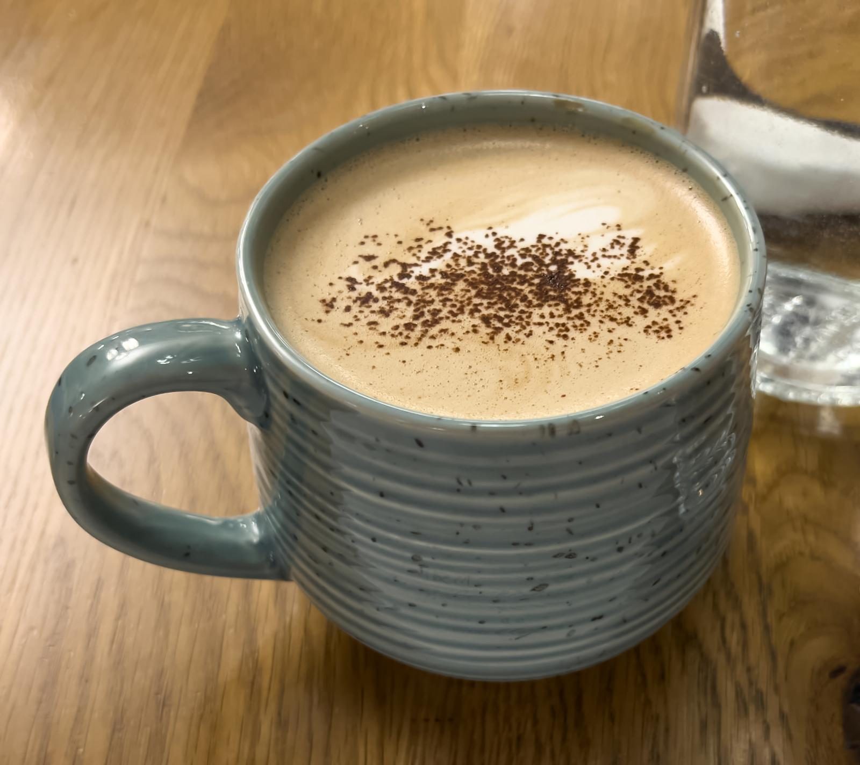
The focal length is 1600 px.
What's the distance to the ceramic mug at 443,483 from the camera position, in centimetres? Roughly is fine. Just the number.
26

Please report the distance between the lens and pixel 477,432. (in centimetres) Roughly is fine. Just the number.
25

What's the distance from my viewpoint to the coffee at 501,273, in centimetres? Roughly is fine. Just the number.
30

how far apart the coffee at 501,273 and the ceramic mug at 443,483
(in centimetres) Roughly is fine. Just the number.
6

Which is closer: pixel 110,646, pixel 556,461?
pixel 556,461

